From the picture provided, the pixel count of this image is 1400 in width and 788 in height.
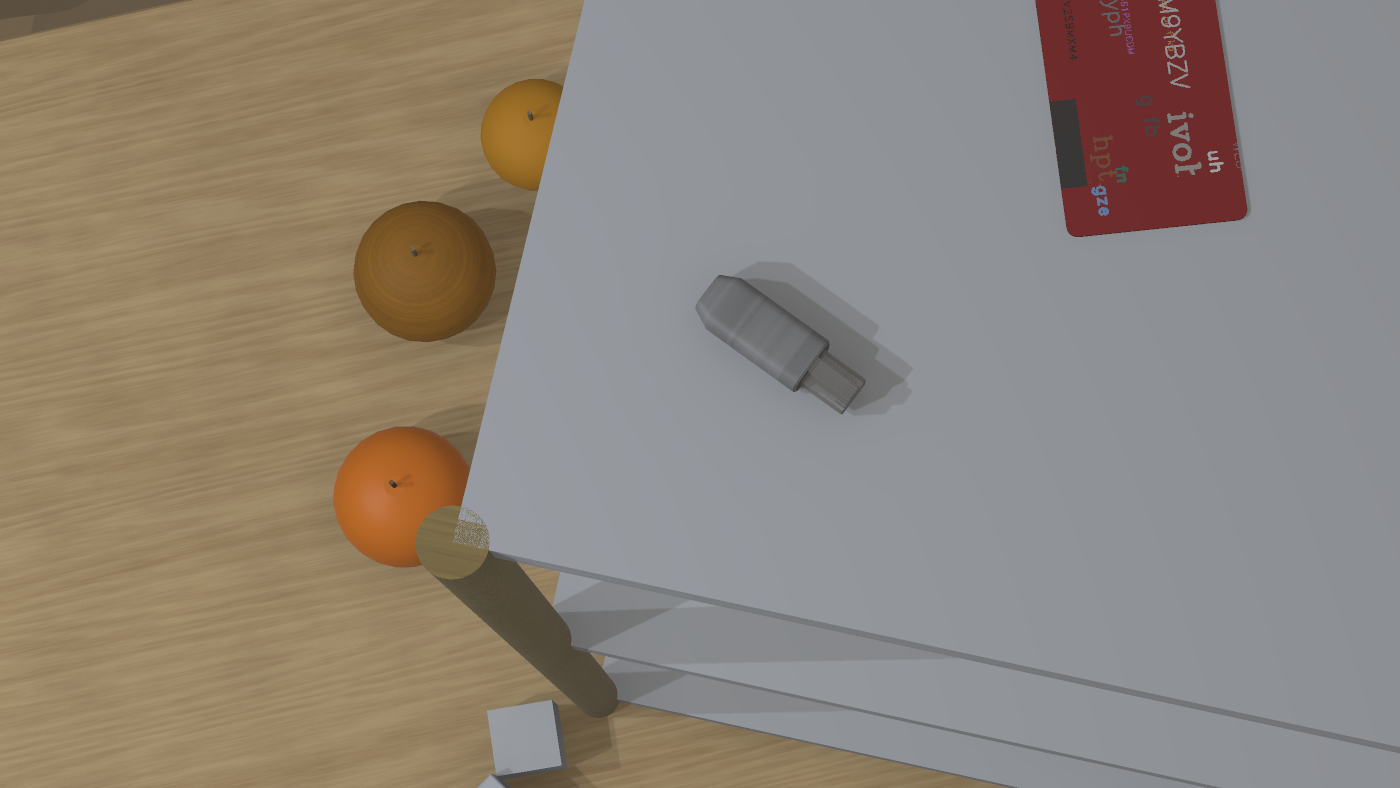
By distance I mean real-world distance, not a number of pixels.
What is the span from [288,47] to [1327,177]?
0.76 meters

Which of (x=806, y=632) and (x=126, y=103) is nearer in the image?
(x=806, y=632)

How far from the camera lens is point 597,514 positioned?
692 mm

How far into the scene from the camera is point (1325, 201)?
0.70 m

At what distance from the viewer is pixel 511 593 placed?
762mm

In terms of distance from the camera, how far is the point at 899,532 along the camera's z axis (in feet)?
2.26

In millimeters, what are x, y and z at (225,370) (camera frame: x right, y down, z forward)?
(-258, -13, 1284)

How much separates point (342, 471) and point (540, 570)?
0.12 metres

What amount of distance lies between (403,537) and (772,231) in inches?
21.14

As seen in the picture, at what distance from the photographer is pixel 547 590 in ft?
4.11

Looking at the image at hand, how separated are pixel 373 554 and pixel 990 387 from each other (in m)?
0.58

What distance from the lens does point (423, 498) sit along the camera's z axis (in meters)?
1.20

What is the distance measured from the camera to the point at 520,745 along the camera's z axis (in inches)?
47.37

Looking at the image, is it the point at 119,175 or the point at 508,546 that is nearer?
the point at 508,546

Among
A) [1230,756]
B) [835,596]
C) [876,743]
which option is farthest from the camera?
[876,743]

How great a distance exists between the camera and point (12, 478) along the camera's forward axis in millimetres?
1276

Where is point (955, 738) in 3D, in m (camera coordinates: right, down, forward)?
(0.131, 0.177, 1.214)

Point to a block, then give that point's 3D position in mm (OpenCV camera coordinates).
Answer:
(527, 739), at (-88, 176, 1204)
